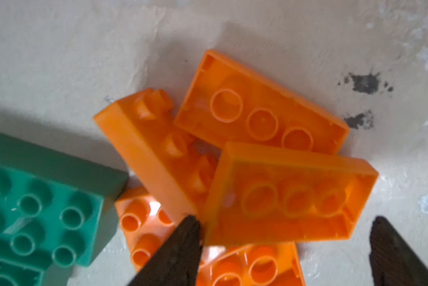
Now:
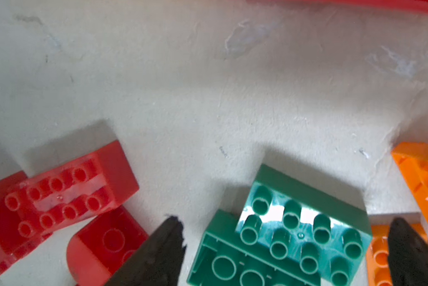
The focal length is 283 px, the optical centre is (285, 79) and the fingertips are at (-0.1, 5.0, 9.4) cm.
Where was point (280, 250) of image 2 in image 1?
out of view
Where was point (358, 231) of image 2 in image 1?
[87, 193]
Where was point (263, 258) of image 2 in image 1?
out of view
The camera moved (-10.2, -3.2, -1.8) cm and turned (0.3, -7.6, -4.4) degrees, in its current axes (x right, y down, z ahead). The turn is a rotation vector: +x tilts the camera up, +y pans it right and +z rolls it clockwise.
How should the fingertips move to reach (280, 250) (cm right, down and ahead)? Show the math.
Match in image 1: out of view, so can't triangulate
Depth by eye ≈ 14.7 cm
Right of the camera ≈ -0.2 cm
Down from the camera ≈ 8.3 cm
From the fingertips = (right, down, depth) - fingertips = (-0.2, 8.3, 14.7) - (-0.1, 5.0, 9.4) = (-0.1, 3.3, 5.3) cm
Between the fingers? no
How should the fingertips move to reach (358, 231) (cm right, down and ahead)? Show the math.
Match in image 1: (87, 193)
Lens distortion: small
Corrected for the turn = (87, 193) rotated by (-0.3, 7.6, 4.4) degrees = (131, 173)
Shift in x = 131 - 358 = -227 px
Pixels from centre = 131 - 285 = -154 px
Depth = (focal length · move right - pixels from centre · move ahead) / shift = (283 · (-10.2) - (-154) · (-1.8)) / (-227) = (-2886.6 - 277.2) / (-227) = -3163.8 / (-227) = 13.9 cm
Right of the camera ≈ 3.6 cm
Down from the camera ≈ 7.0 cm
From the fingertips = (right, down, depth) - fingertips = (3.6, 7.0, 13.9) - (-0.1, 5.0, 9.4) = (3.7, 2.0, 4.5) cm
Between the fingers? no
